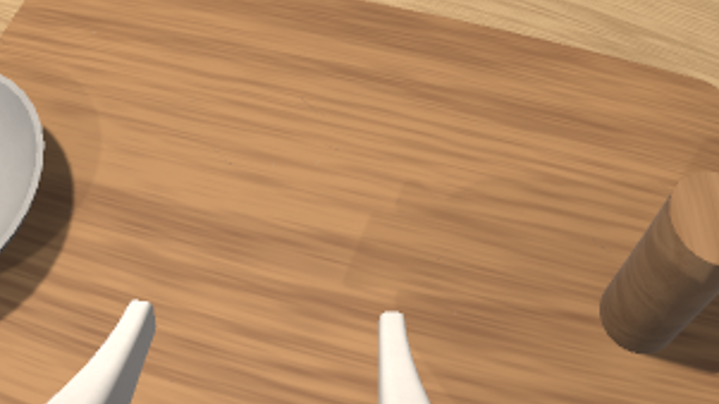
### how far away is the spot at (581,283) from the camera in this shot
29.9 centimetres

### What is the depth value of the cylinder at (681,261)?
22.7 centimetres

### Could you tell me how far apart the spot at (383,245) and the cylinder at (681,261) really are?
12.0 centimetres

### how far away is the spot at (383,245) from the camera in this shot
30.6 centimetres

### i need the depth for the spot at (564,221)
31.3 centimetres

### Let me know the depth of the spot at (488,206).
31.6 centimetres

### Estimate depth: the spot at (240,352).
28.2 centimetres

